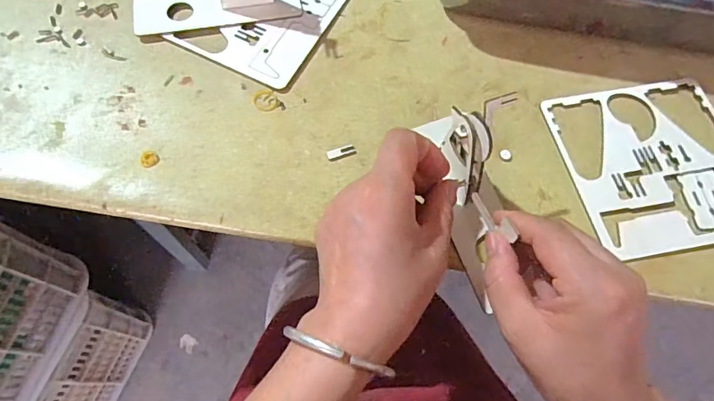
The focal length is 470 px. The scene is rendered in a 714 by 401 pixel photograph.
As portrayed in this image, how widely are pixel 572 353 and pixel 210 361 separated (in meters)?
0.901

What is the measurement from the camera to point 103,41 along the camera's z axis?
1.308ft

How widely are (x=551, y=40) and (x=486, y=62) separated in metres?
0.068

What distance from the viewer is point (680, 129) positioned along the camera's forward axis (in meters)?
0.400

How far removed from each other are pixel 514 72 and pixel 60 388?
807 millimetres

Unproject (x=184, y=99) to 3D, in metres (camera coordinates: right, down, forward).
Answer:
(-0.142, -0.083, 0.380)

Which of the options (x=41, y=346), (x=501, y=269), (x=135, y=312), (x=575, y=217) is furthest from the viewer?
(x=135, y=312)

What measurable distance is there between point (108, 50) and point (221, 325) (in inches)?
29.77

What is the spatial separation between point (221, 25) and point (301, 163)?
15.7 cm

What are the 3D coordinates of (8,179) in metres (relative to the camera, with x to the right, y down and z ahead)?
(-0.258, -0.015, 0.339)

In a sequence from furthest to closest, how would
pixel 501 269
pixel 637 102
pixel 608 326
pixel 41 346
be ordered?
pixel 41 346 → pixel 637 102 → pixel 501 269 → pixel 608 326

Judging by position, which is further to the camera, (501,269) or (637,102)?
(637,102)

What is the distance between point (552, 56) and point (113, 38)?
39.2cm

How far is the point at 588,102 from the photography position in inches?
15.94

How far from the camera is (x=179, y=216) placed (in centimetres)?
34.0

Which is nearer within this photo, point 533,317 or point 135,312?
point 533,317

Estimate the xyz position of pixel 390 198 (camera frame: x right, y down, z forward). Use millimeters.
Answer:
(18, -2, 262)

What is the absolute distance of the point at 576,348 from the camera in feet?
0.858

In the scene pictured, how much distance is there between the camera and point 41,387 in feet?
2.270

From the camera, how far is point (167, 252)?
1019 mm

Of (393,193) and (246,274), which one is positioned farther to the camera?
(246,274)

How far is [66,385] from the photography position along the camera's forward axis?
76.2 centimetres

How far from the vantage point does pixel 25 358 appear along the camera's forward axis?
65.1 centimetres
